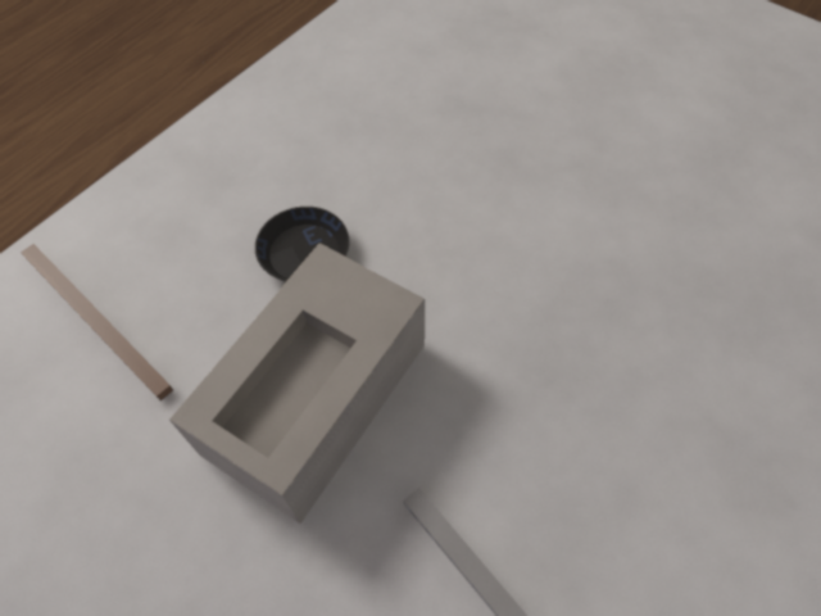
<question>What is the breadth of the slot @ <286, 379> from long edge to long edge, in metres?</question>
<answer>0.034 meters</answer>
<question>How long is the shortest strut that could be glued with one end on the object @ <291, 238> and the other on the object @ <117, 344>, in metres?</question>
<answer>0.085 meters</answer>
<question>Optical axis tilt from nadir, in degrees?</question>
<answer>31°</answer>
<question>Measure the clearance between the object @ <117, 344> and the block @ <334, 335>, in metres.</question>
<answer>0.038 meters</answer>
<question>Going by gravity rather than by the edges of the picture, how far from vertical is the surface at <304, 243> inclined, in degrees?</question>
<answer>90°</answer>
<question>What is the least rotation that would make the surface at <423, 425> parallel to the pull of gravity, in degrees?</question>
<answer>90°</answer>
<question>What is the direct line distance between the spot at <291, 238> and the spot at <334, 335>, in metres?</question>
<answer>0.109 meters</answer>
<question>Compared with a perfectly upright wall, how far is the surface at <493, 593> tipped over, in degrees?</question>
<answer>89°</answer>
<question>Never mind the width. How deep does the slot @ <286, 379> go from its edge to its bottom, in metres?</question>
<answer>0.014 meters</answer>
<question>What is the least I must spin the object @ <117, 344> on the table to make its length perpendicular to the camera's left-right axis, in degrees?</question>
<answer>45°</answer>
